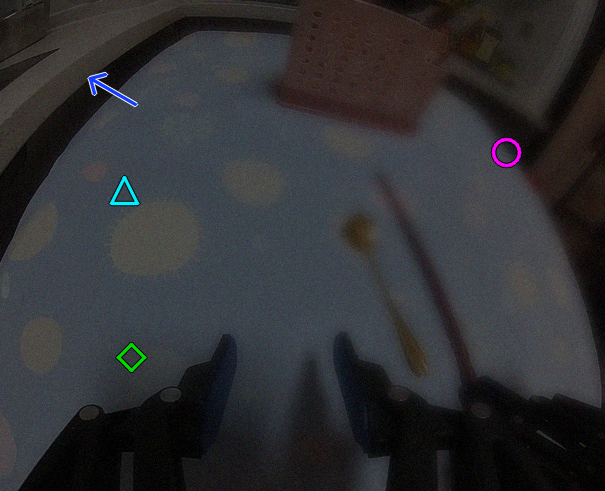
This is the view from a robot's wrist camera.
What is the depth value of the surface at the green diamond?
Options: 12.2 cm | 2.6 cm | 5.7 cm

12.2 cm

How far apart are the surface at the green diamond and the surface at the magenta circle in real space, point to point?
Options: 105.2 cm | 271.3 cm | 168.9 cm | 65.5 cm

65.5 cm

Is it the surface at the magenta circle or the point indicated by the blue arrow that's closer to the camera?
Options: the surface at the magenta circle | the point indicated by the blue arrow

the point indicated by the blue arrow

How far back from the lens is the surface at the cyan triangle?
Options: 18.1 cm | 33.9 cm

18.1 cm

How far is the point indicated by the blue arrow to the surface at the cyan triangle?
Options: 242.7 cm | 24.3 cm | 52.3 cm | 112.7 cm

24.3 cm

